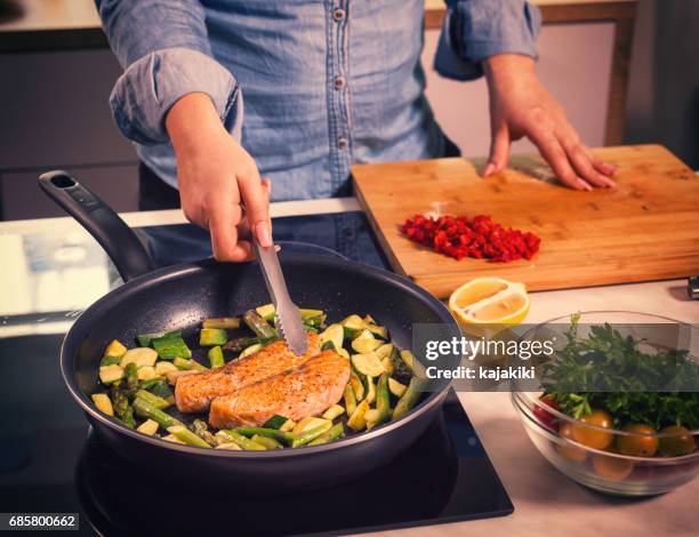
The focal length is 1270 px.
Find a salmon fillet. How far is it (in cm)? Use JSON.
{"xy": [238, 375], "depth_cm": 94.1}
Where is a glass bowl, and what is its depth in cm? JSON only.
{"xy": [608, 458], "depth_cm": 81.2}
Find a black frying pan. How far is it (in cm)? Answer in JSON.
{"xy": [234, 298], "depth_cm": 105.2}
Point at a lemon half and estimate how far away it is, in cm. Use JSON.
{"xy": [489, 302], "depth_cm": 102.0}
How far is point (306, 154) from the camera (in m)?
1.37
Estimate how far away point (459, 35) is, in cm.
142.1
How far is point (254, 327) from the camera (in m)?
1.01
